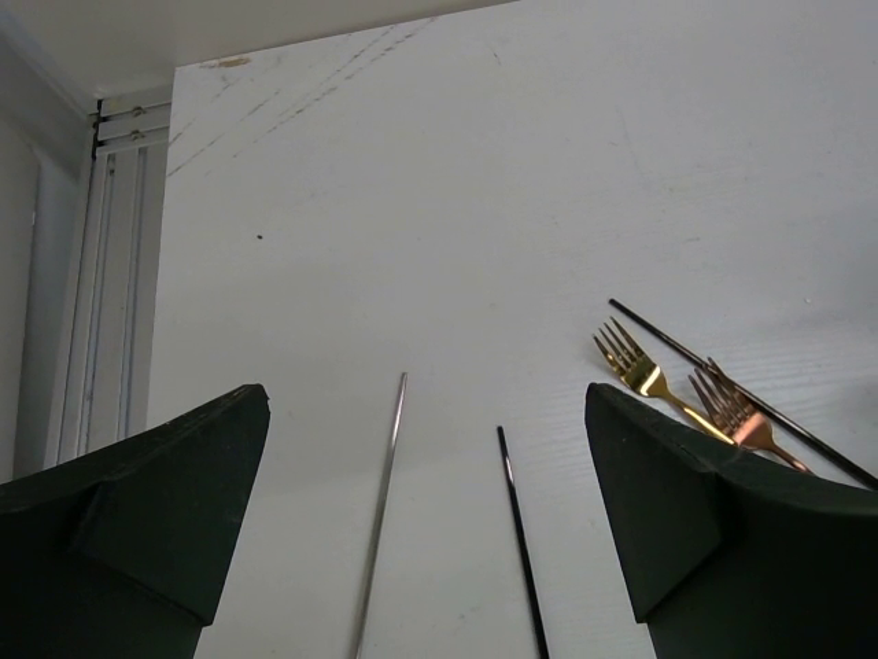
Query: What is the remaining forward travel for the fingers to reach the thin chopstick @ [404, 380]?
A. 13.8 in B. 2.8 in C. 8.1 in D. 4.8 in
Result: D
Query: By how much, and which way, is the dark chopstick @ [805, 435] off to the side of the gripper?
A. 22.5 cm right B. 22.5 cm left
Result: A
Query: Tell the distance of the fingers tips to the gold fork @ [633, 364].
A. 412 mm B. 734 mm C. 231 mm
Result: C
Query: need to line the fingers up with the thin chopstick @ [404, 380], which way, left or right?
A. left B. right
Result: A
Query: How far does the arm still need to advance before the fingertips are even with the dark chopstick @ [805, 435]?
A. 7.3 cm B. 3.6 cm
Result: A
